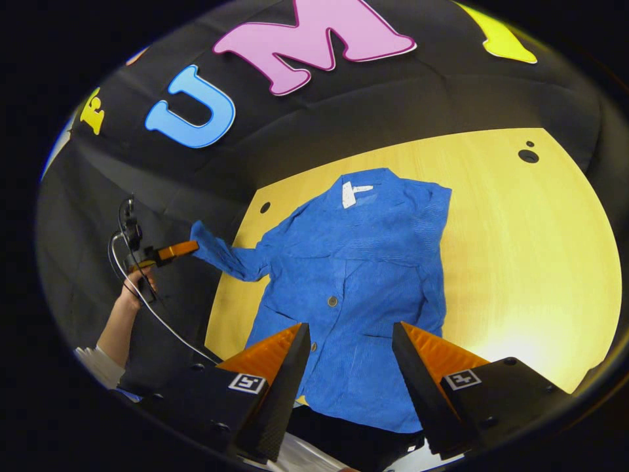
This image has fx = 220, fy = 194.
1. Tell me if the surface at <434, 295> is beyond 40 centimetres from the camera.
No
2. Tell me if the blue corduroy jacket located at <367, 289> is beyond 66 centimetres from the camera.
No
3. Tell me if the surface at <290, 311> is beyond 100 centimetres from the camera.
No
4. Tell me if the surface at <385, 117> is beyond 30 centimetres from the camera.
Yes
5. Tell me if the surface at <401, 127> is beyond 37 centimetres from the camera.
Yes
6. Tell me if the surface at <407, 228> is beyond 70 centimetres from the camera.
No
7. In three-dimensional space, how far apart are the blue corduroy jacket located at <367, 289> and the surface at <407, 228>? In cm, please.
Around 14.8 centimetres
